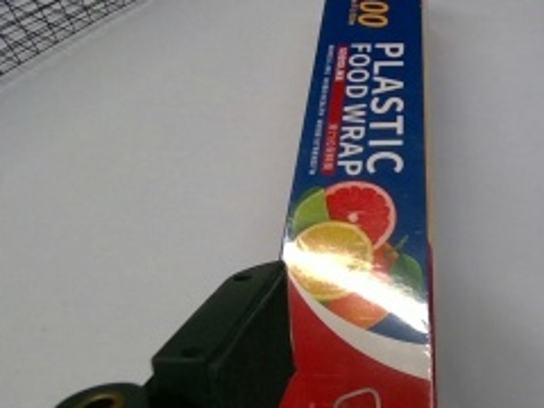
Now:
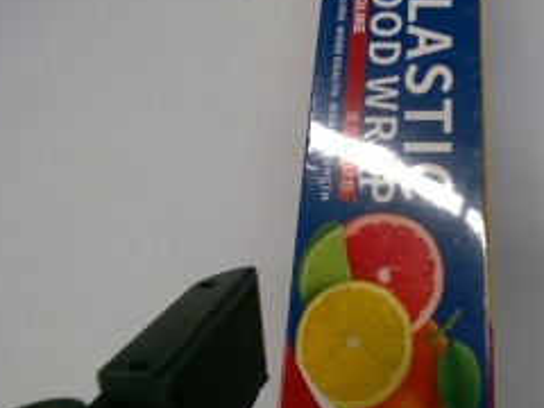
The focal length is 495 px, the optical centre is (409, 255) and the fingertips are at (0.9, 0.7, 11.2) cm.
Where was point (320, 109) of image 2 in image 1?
[310, 123]
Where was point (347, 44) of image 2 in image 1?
[331, 87]
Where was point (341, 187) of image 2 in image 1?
[323, 166]
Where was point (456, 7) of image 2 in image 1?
[406, 66]
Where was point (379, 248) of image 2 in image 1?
[350, 201]
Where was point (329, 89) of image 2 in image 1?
[317, 112]
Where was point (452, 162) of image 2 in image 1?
[403, 150]
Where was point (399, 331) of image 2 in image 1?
[363, 249]
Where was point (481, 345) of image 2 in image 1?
[423, 257]
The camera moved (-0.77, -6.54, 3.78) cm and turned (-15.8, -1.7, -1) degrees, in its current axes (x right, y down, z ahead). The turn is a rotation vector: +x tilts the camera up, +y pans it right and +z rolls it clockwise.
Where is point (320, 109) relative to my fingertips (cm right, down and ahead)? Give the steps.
Match in image 1: (310, 123)
Lens distortion: small
With the camera's turn undone = (310, 123) rotated by (15.8, 1.7, 1) degrees = (318, -40)
Disparity in y = -40 - 109 = -149 px
Pixels from centre = -40 - 255 = -295 px
Depth = (focal length * move down - pixels from centre * move ahead) / disparity = (495 * (-6.54) - (-295) * 3.78) / (-149) = (-3237.3 - (-1115.1)) / (-149) = -2122.2 / (-149) = 14.2 cm
Right of the camera = (x - centre x) * depth / focal length = (320 - 409) * 14.2 / 495 = -2.6 cm
Down from the camera = (y - centre y) * depth / focal length = (109 - 255) * 14.2 / 495 = -4.2 cm
Offset = (right, down, depth) - fingertips = (-2.6, -4.2, 14.2) - (0.9, 0.7, 11.2) = (-3.5, -4.9, 3.0) cm
Between the fingers? no
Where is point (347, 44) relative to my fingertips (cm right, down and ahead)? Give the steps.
Match in image 1: (331, 87)
Lens distortion: small
With the camera's turn undone = (331, 87) rotated by (15.8, 1.7, 1) degrees = (340, -86)
Disparity in y = -86 - 44 = -130 px
Pixels from centre = -86 - 255 = -341 px
Depth = (focal length * move down - pixels from centre * move ahead) / disparity = (495 * (-6.54) - (-341) * 3.78) / (-130) = (-3237.3 - (-1288.98)) / (-130) = -1948.32 / (-130) = 15.0 cm
Right of the camera = (x - centre x) * depth / focal length = (347 - 409) * 15.0 / 495 = -1.9 cm
Down from the camera = (y - centre y) * depth / focal length = (44 - 255) * 15.0 / 495 = -6.4 cm
Offset = (right, down, depth) - fingertips = (-1.9, -6.4, 15.0) - (0.9, 0.7, 11.2) = (-2.8, -7.1, 3.8) cm
Between the fingers? no
